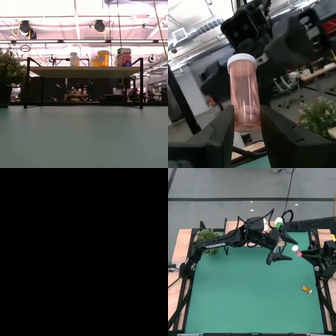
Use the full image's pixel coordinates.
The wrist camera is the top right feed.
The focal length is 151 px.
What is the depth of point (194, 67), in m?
5.201
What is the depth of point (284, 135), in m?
0.065
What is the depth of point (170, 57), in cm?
461.5
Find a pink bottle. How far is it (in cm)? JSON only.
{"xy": [244, 93], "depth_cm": 10.9}
